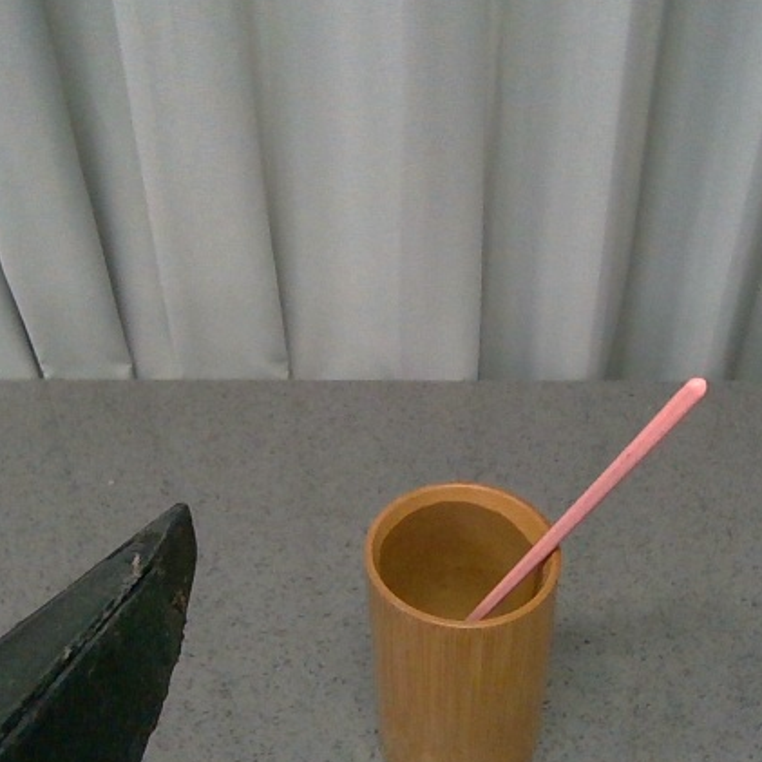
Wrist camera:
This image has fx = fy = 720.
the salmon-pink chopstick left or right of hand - right
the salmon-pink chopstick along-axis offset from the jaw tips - 9.6cm
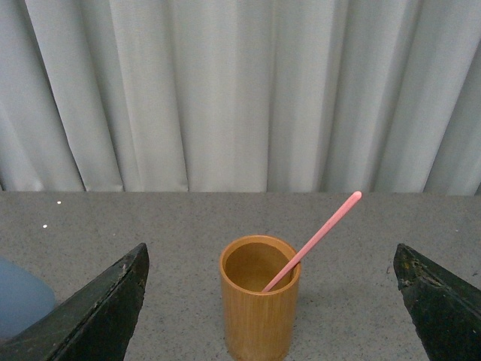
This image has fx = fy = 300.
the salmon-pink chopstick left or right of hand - right
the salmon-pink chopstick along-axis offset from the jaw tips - 9.7cm
